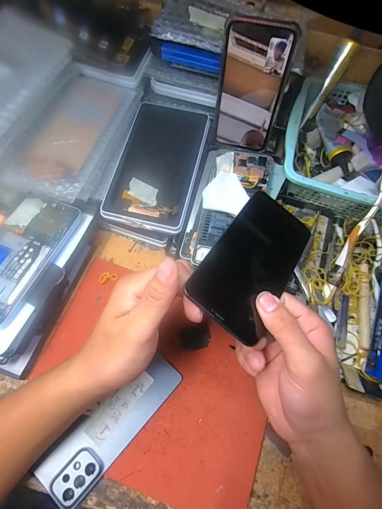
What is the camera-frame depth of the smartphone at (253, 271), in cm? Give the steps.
Edge pixels: (296, 218), (216, 322)
True size across the view ≈ 12.0 cm
Size in the image = √((296 - 216)² + (322 - 218)²) = 131 px
Focal length ≈ 300 px
Depth = focal length × true size / size in the image = 300 × 12.0 / 131 = 27.5 cm
